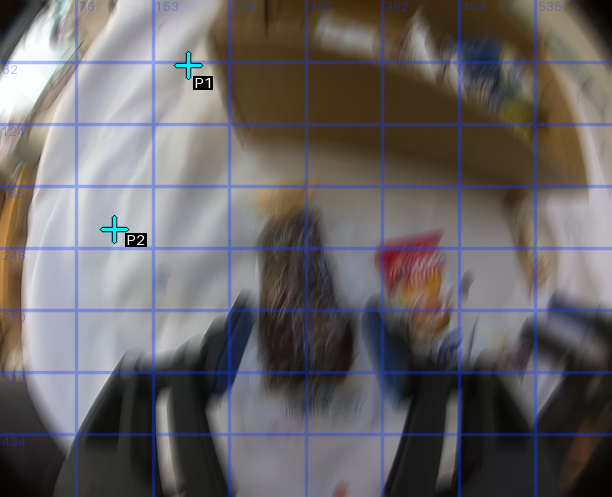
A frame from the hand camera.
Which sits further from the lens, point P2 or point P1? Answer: point P1
